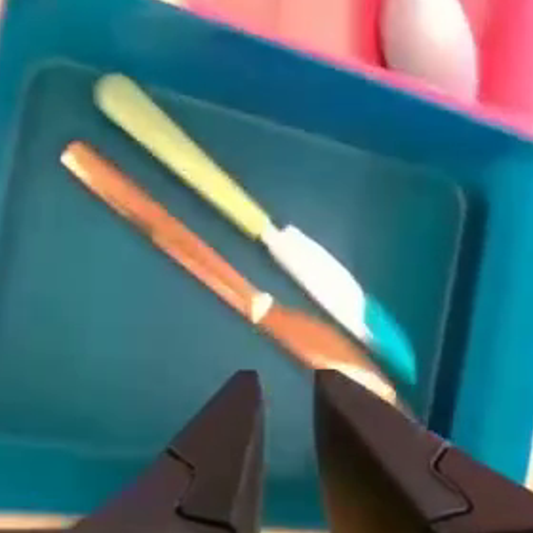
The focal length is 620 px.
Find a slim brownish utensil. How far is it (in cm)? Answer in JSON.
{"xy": [309, 337], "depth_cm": 31.3}
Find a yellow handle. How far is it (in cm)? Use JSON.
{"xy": [122, 101], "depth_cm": 27.5}
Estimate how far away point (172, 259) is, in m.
0.292
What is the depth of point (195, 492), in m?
0.065
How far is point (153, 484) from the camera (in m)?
0.066
